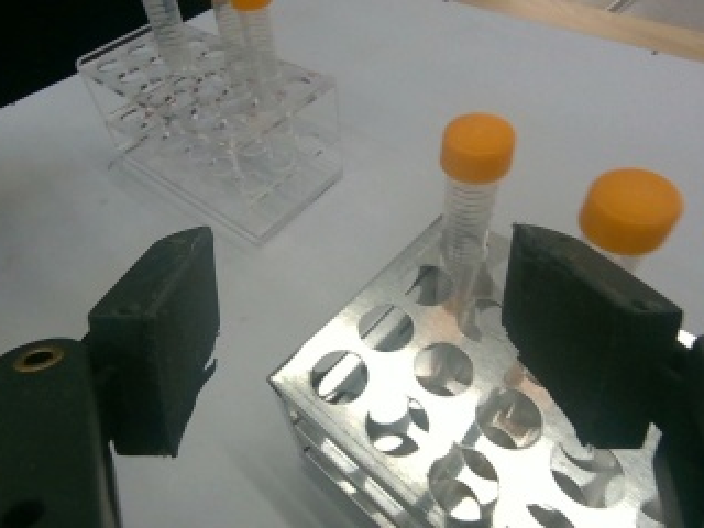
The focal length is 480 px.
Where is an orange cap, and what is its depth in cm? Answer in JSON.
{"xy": [634, 203], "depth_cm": 11.4}
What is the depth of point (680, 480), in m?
0.066
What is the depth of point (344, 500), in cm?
19.5
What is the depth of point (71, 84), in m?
0.434
